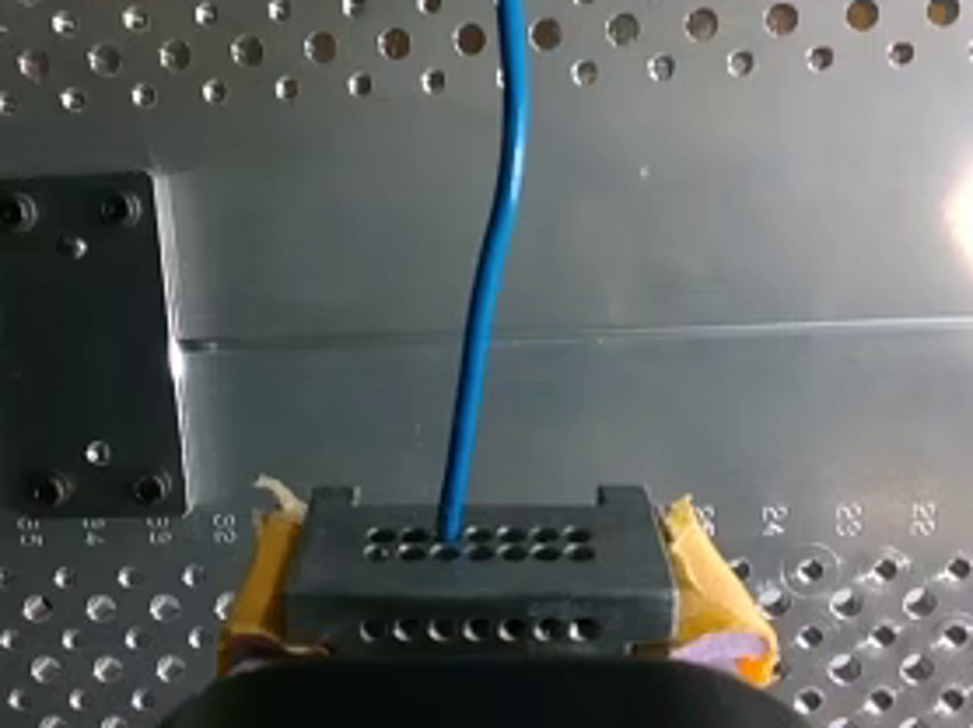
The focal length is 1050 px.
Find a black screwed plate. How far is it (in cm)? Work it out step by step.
Pixel: (85, 344)
Edge pixels: (62, 177), (95, 515)
Span in pixels = √((95 - 62)² + (515 - 177)²) = 340 px
Actual span ≈ 9.7 cm
Distance from the camera = focal length · actual span / span in pixels = 1050 · 9.7 / 340 = 30.0 cm
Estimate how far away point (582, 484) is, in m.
0.301
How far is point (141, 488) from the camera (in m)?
0.306
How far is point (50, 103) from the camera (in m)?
0.292
